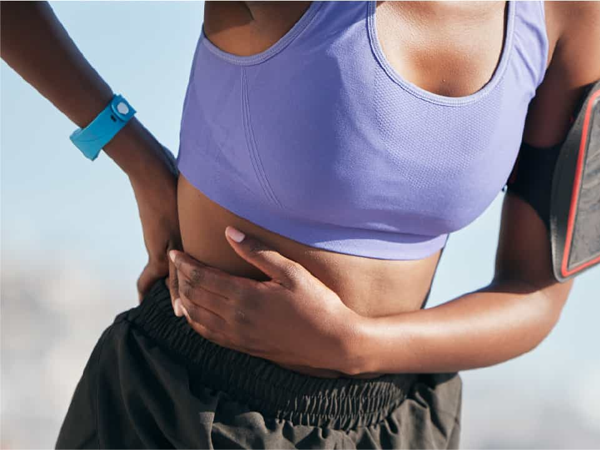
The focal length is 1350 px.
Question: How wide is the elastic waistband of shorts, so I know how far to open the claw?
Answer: It's about 0.05 meters across.

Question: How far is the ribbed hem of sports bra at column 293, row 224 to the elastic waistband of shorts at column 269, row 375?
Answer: Best guess: 0.14 meters.

